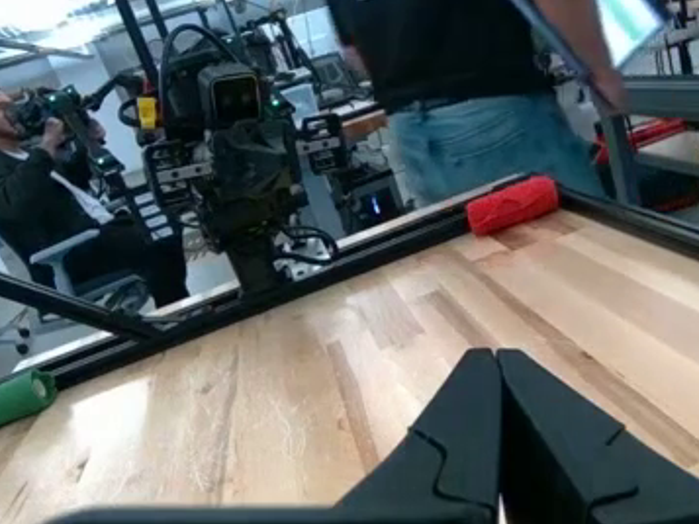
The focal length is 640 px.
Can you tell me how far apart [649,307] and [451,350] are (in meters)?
0.157

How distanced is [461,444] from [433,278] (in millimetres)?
592

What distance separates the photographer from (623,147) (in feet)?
6.706

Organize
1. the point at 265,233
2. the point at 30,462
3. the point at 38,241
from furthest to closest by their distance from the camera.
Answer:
the point at 38,241 → the point at 265,233 → the point at 30,462

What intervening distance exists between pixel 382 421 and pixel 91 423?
1.093ft

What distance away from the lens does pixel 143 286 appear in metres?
2.486

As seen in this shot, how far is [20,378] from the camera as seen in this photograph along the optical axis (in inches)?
28.66

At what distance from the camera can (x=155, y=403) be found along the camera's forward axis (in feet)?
2.057

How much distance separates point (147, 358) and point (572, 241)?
0.484 metres

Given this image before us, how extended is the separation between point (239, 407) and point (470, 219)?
347 mm

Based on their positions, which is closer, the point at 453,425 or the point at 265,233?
the point at 453,425

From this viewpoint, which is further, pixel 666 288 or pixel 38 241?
pixel 38 241

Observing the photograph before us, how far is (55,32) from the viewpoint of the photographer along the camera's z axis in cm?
437.4

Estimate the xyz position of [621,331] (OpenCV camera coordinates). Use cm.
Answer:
(19.8, 5.1, 44.1)

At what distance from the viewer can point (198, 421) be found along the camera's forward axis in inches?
22.13

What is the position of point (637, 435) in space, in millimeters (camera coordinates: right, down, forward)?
(163, 98, 340)

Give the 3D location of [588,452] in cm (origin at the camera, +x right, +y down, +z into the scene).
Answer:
(2.6, 2.1, 6.6)

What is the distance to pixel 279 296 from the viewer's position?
2.524ft

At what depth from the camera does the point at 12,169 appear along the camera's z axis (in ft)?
7.760

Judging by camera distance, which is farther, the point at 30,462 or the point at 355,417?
the point at 30,462

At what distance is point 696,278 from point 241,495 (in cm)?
37.2

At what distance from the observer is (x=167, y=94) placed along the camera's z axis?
635 millimetres

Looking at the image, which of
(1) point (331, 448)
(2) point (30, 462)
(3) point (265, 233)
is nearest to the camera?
(1) point (331, 448)
